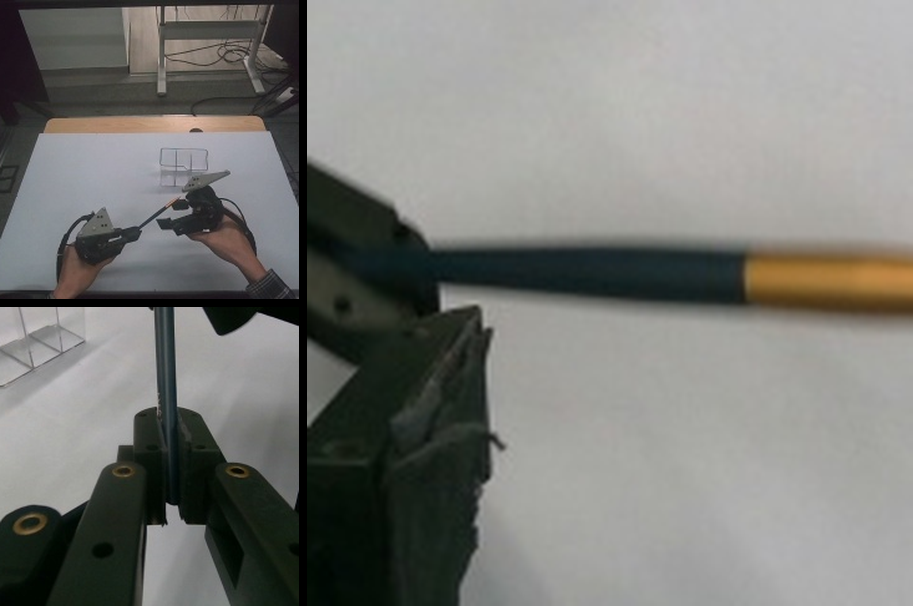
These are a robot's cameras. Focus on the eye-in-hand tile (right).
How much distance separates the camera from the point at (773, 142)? 29.1 centimeters
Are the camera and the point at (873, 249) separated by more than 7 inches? yes
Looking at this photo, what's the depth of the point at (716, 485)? 23.3 centimeters
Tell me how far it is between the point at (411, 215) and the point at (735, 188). 12.8 centimeters
